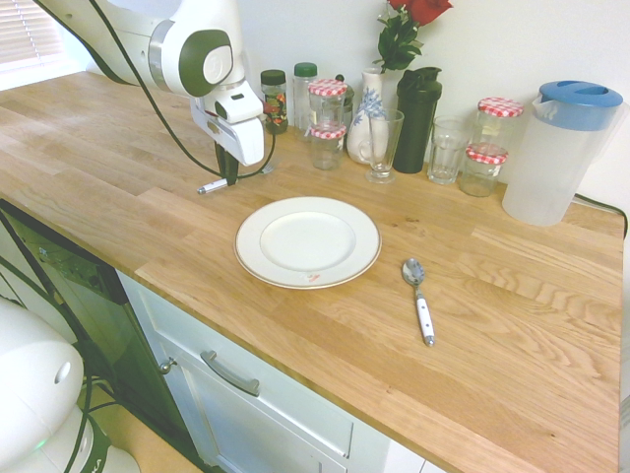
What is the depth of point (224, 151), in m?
0.710
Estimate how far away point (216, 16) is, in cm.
52.3
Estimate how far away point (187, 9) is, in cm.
50.3
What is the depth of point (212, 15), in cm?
51.8
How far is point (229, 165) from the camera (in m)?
0.727
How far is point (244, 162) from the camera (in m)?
0.646
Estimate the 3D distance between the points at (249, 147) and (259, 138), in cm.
2.2
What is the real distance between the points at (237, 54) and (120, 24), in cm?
15.9
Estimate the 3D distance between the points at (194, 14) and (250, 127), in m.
0.171
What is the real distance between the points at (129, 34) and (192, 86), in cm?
9.8
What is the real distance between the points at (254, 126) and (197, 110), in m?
0.160
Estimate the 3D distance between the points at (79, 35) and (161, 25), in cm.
10.2
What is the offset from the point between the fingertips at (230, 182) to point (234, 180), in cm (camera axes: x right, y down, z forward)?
1.0, -0.3, -0.9
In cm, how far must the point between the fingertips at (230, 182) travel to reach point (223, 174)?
2.4
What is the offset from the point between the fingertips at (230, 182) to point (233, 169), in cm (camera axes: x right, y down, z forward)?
1.3, -2.0, -3.4
